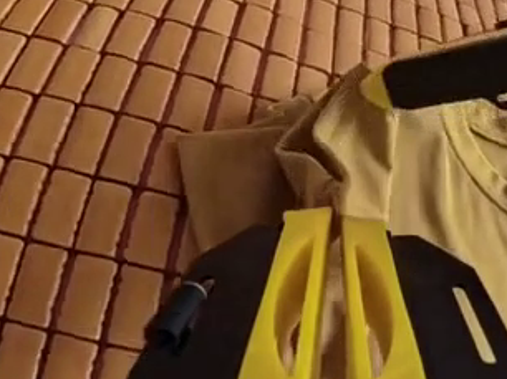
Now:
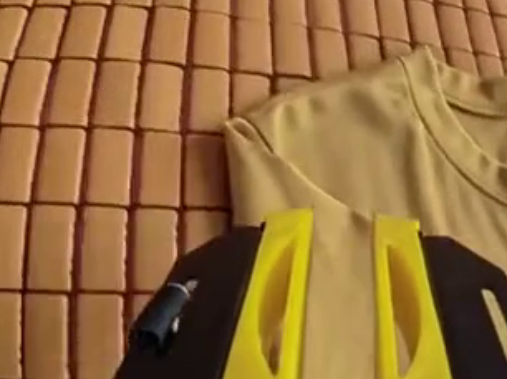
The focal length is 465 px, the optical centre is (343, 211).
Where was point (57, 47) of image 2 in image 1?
[162, 10]
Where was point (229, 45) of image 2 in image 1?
[299, 45]
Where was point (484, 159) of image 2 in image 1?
[494, 175]
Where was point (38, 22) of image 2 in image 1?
out of view
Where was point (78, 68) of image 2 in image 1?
[178, 29]
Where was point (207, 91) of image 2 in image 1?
[278, 73]
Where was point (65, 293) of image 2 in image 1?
[131, 189]
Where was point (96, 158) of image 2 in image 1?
[181, 96]
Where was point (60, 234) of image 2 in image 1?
[138, 143]
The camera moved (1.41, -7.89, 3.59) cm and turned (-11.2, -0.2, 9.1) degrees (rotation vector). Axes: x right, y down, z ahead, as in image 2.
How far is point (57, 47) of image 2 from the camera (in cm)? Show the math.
In image 1: (162, 10)
Lens distortion: too large to triangulate
Estimated depth ~ 23.1 cm
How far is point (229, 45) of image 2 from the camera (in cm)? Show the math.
In image 1: (299, 45)
Lens distortion: too large to triangulate
Estimated depth ~ 26.8 cm
